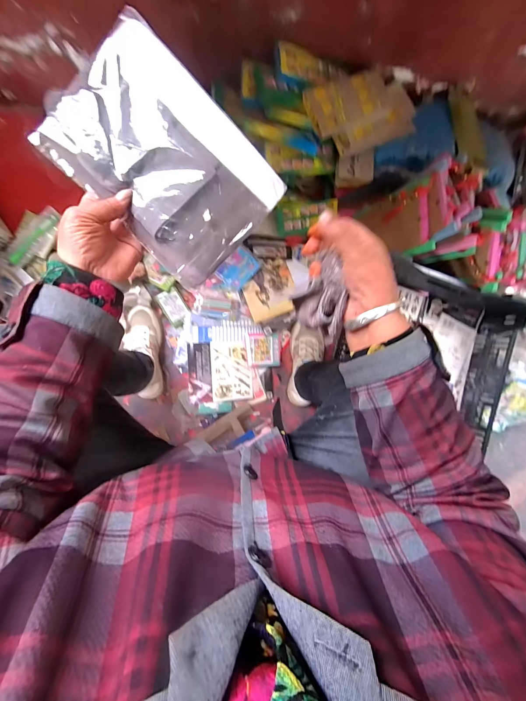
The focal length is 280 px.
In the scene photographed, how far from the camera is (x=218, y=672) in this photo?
0.13 m

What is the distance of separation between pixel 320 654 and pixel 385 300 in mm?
255

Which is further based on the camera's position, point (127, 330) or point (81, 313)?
point (127, 330)

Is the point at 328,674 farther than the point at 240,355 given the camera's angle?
No

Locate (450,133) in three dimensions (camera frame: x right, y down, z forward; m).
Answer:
(0.474, -0.548, 0.712)

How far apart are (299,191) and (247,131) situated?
18.2 centimetres

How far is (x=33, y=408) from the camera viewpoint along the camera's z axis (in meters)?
0.24

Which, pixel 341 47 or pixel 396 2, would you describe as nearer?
pixel 396 2

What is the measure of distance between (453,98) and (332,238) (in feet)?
2.59

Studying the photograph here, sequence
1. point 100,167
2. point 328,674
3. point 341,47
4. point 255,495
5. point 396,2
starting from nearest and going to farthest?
point 328,674 → point 255,495 → point 100,167 → point 396,2 → point 341,47

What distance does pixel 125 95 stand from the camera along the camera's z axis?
0.28 metres

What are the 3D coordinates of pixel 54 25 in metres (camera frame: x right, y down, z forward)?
(-0.403, -0.627, 0.544)

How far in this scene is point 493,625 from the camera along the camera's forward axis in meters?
0.17

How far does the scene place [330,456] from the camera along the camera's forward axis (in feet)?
1.31

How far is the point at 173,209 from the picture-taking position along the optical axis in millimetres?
298

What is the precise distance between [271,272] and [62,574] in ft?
2.36

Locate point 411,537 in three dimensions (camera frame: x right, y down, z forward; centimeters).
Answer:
(12.2, 15.4, 23.2)

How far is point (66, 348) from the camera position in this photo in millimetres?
263

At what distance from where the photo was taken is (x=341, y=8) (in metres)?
0.53

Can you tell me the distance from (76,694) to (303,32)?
0.92m

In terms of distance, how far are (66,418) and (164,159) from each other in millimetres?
275

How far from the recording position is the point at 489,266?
65.6 cm

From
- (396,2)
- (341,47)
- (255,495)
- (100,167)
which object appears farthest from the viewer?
(341,47)
